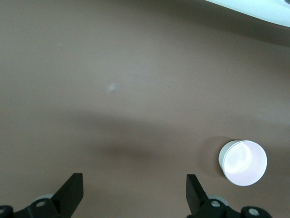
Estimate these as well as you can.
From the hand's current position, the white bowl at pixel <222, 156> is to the right.
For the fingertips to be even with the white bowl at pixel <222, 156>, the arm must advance 11.9 inches.
